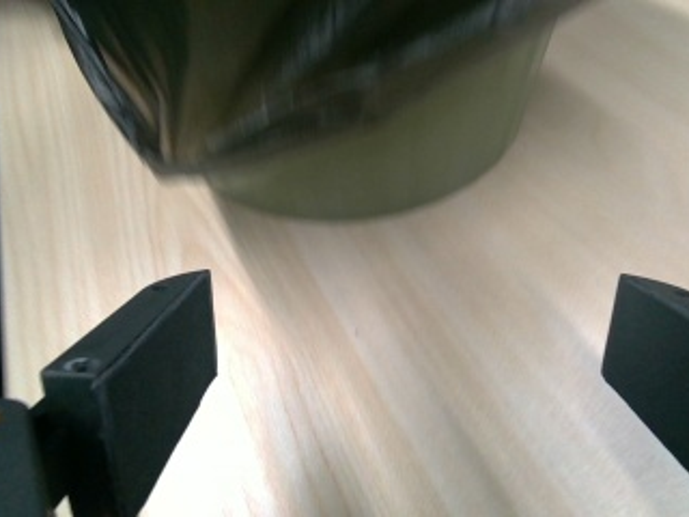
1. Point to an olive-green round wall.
column 392, row 162
